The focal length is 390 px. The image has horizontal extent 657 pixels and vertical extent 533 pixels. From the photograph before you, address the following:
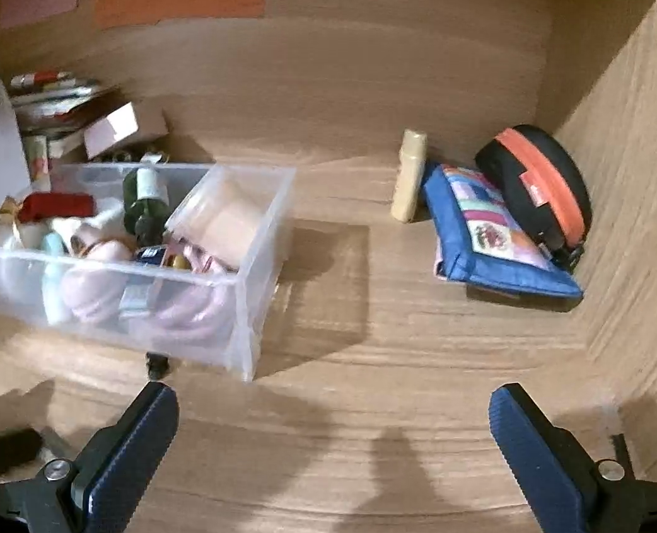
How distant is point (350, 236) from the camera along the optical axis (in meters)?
0.39

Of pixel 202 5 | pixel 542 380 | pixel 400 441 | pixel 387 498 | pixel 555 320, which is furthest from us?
pixel 202 5

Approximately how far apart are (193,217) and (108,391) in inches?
5.17

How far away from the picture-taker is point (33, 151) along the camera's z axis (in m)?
0.31

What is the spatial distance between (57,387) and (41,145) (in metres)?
0.27

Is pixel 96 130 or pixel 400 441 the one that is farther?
pixel 96 130

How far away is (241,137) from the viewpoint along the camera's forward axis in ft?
1.38

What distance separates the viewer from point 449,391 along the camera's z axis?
23.5 cm

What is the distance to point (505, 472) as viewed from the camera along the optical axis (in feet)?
0.60

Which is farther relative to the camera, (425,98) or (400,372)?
(425,98)

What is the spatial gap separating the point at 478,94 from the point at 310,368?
342mm

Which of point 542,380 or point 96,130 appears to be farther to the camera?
point 96,130

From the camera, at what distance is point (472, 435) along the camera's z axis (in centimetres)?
20.7

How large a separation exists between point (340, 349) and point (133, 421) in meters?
0.19

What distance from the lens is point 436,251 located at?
1.253ft

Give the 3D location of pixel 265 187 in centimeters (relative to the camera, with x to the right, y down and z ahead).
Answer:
(-5.4, -6.8, 32.8)

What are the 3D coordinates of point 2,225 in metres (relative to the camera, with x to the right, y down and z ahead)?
(-0.264, -0.037, 0.233)

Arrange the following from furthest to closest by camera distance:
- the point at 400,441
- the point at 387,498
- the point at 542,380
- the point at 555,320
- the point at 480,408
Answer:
the point at 555,320
the point at 542,380
the point at 480,408
the point at 400,441
the point at 387,498

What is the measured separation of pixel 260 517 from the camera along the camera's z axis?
159 millimetres

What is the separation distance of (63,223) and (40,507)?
0.26 meters

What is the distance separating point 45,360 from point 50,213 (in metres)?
0.12

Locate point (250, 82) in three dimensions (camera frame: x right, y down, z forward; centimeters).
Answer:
(-8.5, -20.2, 38.8)

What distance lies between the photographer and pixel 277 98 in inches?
15.67
